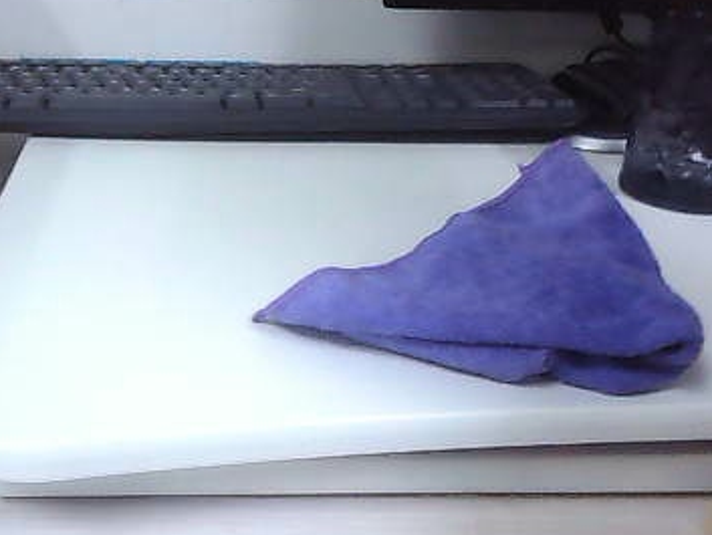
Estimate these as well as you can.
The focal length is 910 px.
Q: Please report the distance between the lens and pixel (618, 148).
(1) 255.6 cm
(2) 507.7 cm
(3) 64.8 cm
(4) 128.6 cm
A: (3) 64.8 cm
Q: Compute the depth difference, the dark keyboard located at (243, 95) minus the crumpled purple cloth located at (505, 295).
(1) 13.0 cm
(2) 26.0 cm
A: (2) 26.0 cm
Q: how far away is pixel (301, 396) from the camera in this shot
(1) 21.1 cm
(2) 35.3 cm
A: (2) 35.3 cm
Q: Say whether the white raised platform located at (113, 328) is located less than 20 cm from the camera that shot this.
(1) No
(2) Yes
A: (1) No
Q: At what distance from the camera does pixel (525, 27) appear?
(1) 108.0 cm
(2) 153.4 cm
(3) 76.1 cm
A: (3) 76.1 cm
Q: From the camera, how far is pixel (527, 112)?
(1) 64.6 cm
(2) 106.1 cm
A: (1) 64.6 cm
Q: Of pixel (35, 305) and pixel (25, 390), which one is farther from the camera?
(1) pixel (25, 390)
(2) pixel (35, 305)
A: (2) pixel (35, 305)
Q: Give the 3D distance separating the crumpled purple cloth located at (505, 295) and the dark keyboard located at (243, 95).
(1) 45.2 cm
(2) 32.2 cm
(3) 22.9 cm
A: (2) 32.2 cm
